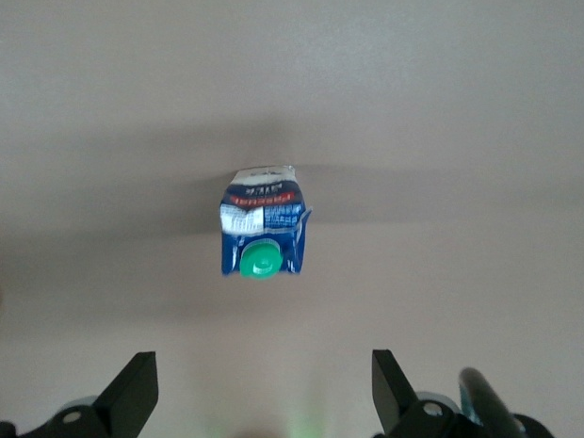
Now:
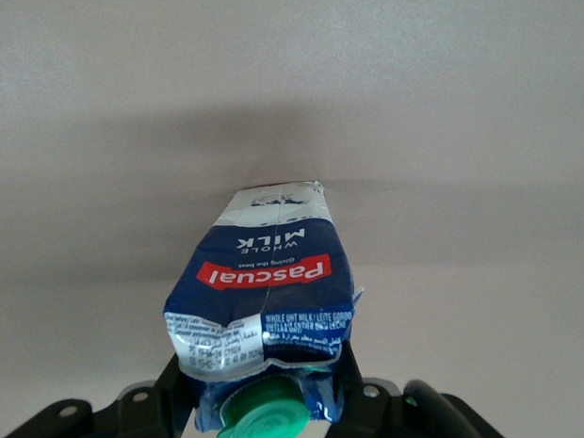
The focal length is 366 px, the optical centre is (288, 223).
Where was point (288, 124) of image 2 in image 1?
[270, 129]
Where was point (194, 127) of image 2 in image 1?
[210, 130]
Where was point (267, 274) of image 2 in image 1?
[263, 200]
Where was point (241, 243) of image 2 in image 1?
[248, 190]
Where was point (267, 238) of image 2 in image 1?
[261, 188]
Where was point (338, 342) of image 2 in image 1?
[296, 218]
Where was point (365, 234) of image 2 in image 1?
[321, 201]
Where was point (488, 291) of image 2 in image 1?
[403, 240]
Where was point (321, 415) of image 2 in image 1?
[286, 263]
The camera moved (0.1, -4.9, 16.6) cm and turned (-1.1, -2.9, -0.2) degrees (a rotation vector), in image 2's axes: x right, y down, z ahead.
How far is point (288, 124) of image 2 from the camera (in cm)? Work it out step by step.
In image 1: (270, 129)
Lens distortion: small
Without the rotation = (270, 129) rotated by (1.1, 2.9, 0.2) degrees = (289, 122)
Shift in y = 122 - 124 = -2 px, too small to triangulate
Depth by eye: about 29.0 cm
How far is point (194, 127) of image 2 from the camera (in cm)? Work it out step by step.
In image 1: (210, 130)
Lens distortion: small
Without the rotation = (210, 130) rotated by (1.1, 2.9, 0.2) degrees = (229, 123)
Shift in x = 229 - 194 = 35 px
Pixels from centre = 229 - 288 = -59 px
Depth = (focal length * move right - pixels from centre * move ahead) / shift = (366 * 0.1 - (-59) * 16.6) / 35 = (36.6 - (-979.4)) / 35 = 1016 / 35 = 29.0 cm
